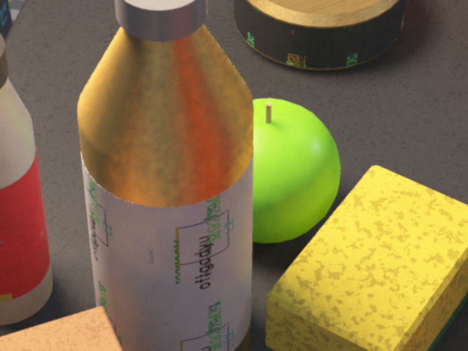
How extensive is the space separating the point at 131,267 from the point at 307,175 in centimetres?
10.4

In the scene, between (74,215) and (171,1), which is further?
(74,215)

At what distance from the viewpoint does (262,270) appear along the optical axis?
0.636 metres

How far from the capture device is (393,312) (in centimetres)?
57.1

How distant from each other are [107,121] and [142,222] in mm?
41

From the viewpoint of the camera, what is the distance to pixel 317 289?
1.898 ft

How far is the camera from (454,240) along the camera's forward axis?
59.6 cm

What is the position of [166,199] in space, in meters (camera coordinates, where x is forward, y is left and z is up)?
(0.510, 0.023, -0.008)

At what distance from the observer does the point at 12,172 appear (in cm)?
56.0

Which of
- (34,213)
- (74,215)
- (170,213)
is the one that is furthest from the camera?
(74,215)

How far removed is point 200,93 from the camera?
494 mm

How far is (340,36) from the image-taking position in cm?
70.5

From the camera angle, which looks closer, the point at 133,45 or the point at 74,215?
the point at 133,45

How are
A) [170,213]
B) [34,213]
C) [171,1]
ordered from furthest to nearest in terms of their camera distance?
[34,213]
[170,213]
[171,1]

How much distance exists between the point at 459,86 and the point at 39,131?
7.91 inches

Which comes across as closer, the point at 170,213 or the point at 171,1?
the point at 171,1

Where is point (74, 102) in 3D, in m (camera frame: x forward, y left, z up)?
(0.709, 0.076, 0.035)

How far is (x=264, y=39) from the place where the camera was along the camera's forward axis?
2.358ft

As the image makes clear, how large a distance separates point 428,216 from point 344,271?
46 millimetres

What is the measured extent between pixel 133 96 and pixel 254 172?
125mm

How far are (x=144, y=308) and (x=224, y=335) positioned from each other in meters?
0.038

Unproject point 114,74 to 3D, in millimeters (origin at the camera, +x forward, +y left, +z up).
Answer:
(496, 40, 33)

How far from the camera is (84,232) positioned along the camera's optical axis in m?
0.651
